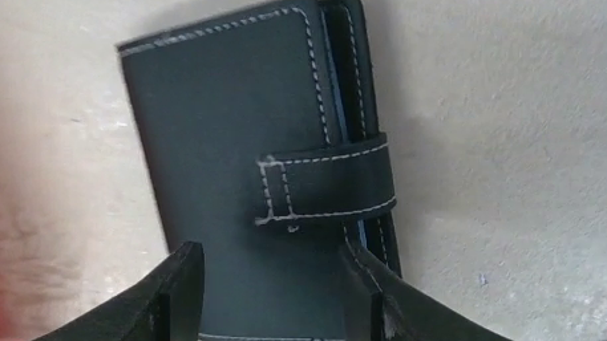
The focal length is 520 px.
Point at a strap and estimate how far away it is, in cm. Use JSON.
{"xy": [340, 183], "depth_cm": 14.6}
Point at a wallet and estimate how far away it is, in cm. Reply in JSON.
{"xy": [267, 150], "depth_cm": 15.4}
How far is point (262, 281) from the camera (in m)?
0.168
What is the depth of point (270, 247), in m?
0.163
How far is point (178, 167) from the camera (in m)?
0.168
